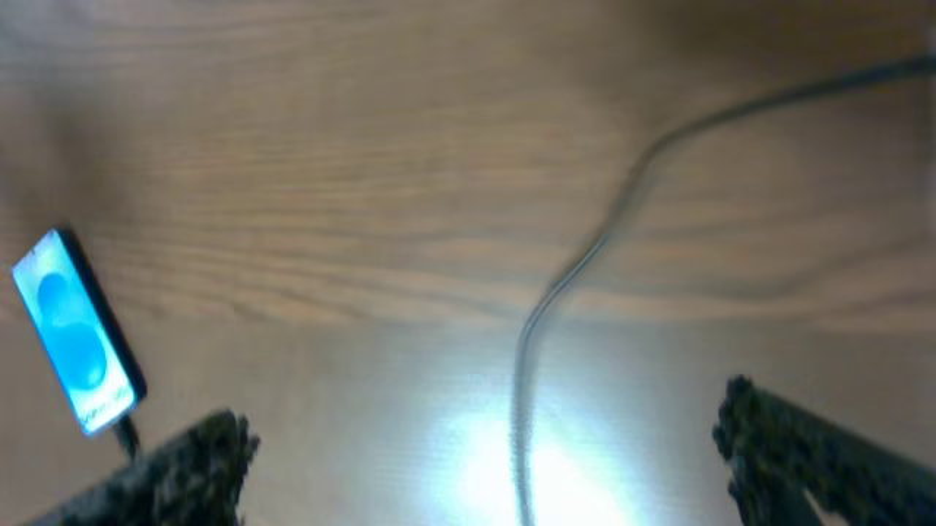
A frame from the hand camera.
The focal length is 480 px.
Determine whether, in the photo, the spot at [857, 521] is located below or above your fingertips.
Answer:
Below
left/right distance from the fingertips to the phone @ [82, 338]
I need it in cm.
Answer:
Left: 30.3 cm
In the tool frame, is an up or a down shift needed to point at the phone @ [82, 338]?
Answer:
Down
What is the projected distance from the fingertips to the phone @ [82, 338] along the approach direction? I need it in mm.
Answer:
Roughly 239 mm
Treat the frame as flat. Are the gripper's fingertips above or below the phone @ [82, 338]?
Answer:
Below
